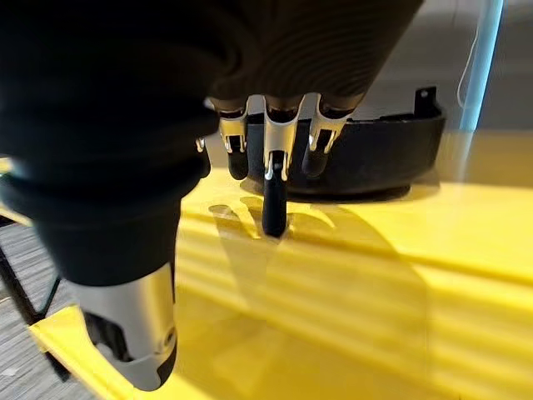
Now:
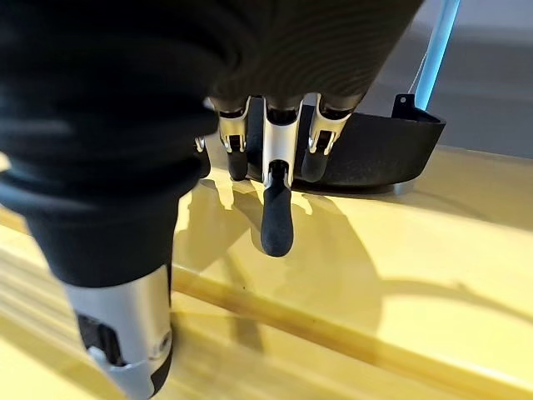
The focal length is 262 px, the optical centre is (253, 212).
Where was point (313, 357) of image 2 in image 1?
[327, 275]
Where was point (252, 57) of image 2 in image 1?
on the gripper
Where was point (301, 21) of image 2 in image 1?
on the gripper
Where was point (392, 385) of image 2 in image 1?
[382, 290]
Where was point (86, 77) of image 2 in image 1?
on the gripper
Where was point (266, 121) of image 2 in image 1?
on the gripper
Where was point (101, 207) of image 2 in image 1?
on the gripper
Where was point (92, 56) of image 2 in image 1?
on the gripper
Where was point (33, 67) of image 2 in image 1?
on the gripper
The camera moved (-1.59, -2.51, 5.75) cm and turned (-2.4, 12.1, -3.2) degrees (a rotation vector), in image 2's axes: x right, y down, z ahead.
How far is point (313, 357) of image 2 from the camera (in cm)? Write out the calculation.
Same point in image 1: (327, 275)
Lens distortion: small
With the camera's turn undone = (327, 275) rotated by (2.4, -12.1, 3.2) degrees = (266, 264)
Disparity in y = 264 - 357 = -93 px
Pixels from centre = 264 - 212 = 52 px
Depth = (focal length × move down - pixels from centre × move ahead) / disparity = (262 × (-2.51) - 52 × 5.75) / (-93) = (-657.62 - 299) / (-93) = -956.62 / (-93) = 10.3 cm
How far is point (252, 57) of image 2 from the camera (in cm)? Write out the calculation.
Same point in image 1: it moves with the camera, so can't triangulate
Estimated depth ≈ 6.3 cm
